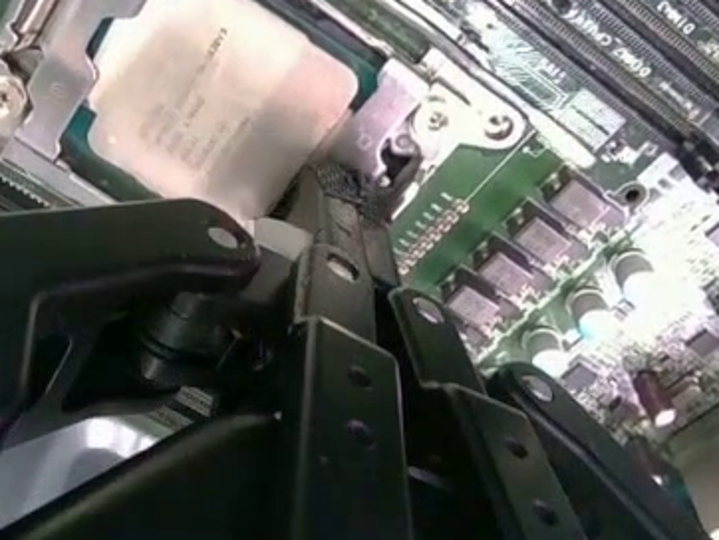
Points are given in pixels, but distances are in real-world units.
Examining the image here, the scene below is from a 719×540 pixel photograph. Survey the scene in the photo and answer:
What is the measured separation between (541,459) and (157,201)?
0.06m

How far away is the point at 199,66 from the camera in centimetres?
14.1

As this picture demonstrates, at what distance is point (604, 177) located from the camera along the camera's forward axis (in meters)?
0.16

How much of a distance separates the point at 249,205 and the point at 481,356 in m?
0.07

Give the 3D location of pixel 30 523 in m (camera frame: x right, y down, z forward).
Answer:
(-0.027, 0.021, 0.062)

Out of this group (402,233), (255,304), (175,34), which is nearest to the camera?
(255,304)

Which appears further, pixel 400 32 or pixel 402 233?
pixel 402 233

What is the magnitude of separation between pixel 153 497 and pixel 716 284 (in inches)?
5.67

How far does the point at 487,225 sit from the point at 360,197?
0.106ft

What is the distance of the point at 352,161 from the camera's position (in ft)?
0.50

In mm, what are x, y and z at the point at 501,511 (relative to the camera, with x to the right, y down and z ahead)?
(15, 25, 84)

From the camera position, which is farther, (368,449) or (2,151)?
(2,151)

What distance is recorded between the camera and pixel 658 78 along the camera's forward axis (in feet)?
0.49

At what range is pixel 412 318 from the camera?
12.2cm

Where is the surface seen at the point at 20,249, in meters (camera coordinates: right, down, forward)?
(-0.037, -0.002, 0.084)

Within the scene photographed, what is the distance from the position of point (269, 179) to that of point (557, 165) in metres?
0.06

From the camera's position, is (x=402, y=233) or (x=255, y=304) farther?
(x=402, y=233)

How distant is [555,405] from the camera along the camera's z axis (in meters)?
0.12

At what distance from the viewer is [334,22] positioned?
5.51 inches

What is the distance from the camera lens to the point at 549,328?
18.3 cm

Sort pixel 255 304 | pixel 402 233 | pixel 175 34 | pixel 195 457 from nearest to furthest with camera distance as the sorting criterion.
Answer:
pixel 195 457 → pixel 255 304 → pixel 175 34 → pixel 402 233

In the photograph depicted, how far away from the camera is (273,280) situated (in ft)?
0.38
